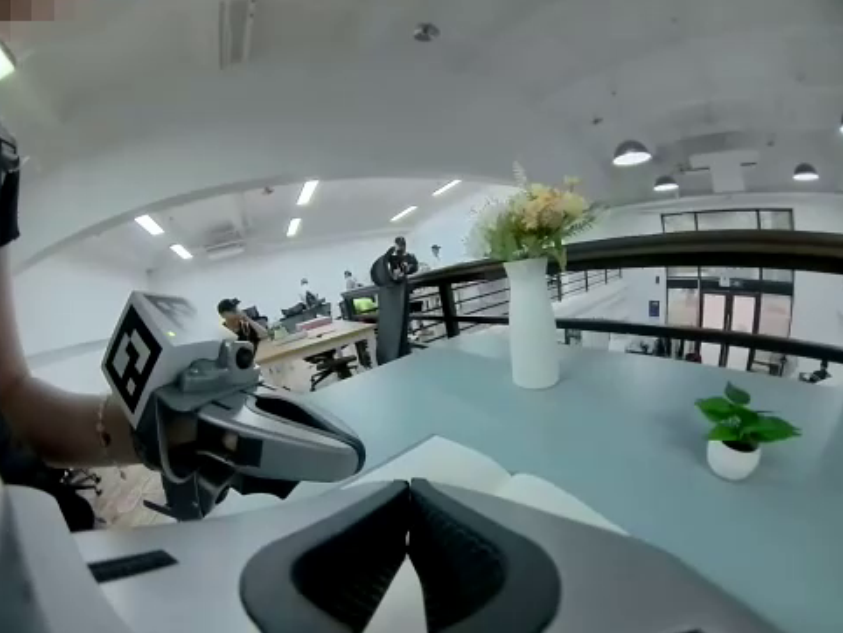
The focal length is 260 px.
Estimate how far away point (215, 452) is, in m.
0.140
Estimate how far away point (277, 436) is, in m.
0.142
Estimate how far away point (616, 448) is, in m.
0.275
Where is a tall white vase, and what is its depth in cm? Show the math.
Pixel: (532, 333)
Edges: (509, 325), (553, 321)
Apparent size = √((553 − 509)² + (325 − 321)²) = 44 px
Physical size ≈ 7.9 cm
Distance = focal length × physical size ÷ apparent size = 260 × 7.9 ÷ 44 = 46.7 cm
